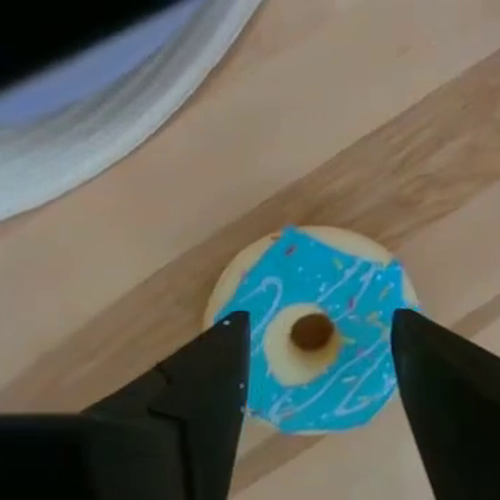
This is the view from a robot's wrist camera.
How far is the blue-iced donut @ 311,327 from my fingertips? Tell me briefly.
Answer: From the fingertips, the distance to the blue-iced donut @ 311,327 comes to 63 mm.
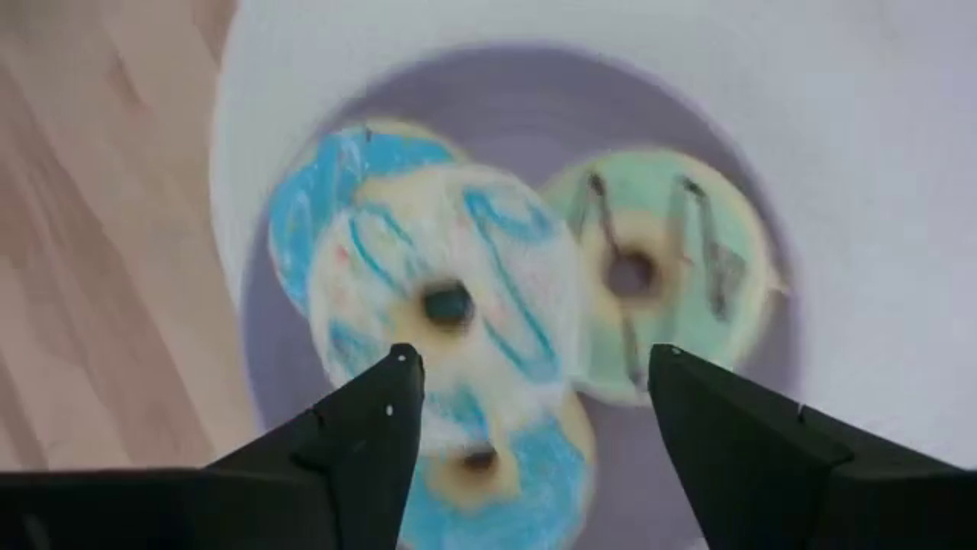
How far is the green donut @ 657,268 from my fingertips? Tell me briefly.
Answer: From the fingertips, the distance to the green donut @ 657,268 comes to 65 mm.
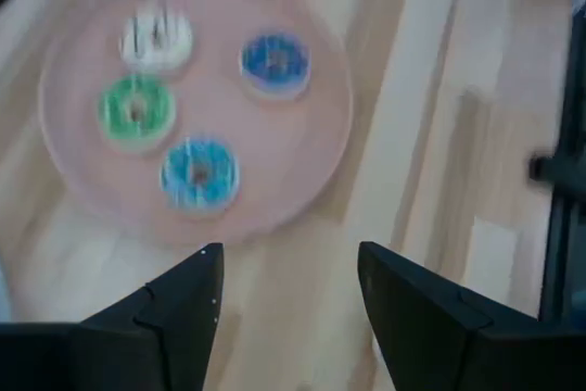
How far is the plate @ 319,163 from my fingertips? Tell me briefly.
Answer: From the fingertips, the distance to the plate @ 319,163 comes to 124 mm.
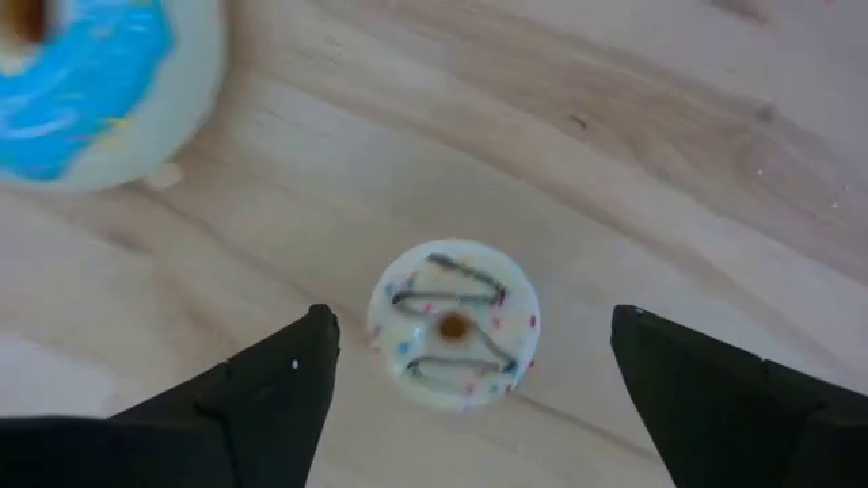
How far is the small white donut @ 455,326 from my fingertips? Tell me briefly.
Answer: From the fingertips, the distance to the small white donut @ 455,326 comes to 9 mm.
